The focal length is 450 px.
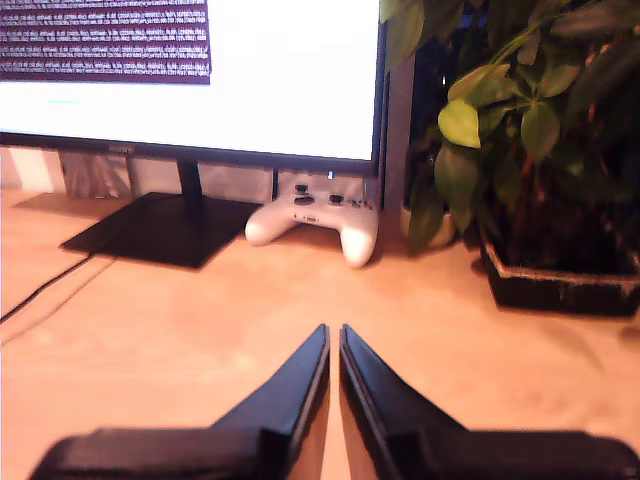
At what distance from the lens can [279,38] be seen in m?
0.383

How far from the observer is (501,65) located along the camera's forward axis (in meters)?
0.366

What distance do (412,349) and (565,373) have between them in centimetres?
11.1

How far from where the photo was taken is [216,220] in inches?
22.71

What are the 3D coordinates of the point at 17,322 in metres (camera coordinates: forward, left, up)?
(0.403, 0.272, -0.073)

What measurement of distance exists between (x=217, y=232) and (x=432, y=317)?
0.916 feet

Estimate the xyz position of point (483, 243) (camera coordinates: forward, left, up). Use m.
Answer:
(0.453, -0.157, -0.003)

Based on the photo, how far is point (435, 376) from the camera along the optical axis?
337 millimetres

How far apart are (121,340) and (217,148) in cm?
19.4

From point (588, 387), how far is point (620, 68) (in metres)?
0.220

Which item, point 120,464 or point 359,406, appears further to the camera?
point 359,406

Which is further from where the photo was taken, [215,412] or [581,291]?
[581,291]

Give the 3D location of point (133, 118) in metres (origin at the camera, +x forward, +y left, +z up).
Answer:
(0.454, 0.191, 0.121)

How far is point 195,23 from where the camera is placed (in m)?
0.398

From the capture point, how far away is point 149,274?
18.68 inches

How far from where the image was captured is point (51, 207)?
64.2 cm

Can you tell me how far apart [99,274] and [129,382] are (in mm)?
180

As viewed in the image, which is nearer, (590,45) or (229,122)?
(590,45)

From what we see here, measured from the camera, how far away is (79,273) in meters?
0.478

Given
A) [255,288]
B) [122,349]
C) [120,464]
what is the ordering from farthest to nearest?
1. [255,288]
2. [122,349]
3. [120,464]

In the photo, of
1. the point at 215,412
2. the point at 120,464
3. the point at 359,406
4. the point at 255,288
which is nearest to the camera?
the point at 120,464

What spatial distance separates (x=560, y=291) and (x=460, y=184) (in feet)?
0.397

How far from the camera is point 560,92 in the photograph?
33.7cm
